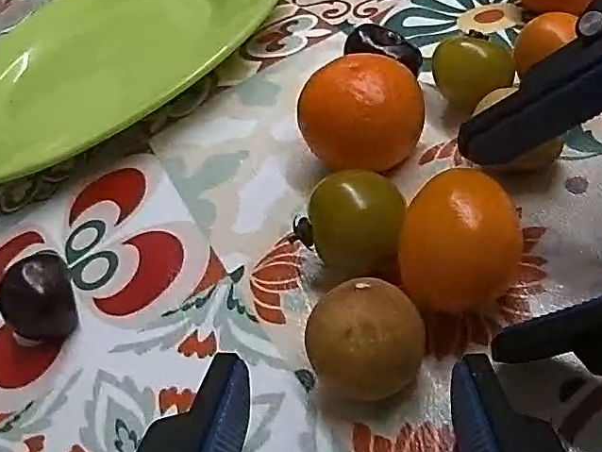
Is the tan fruit seen at (363, 335) to the right of the green plate seen at (138, 32) or to the left of it, in the image?

right

Is the tan fruit seen at (363, 335) narrow enough for a 5 centimeters grip?

yes

The green plate seen at (138, 32) is the goal; which way does the tan fruit seen at (363, 335) move relative to the camera: farther or closer?

farther

As seen in the frame, should the tan fruit seen at (363, 335) be carried up or down to reach the green plate seen at (138, 32)?

up

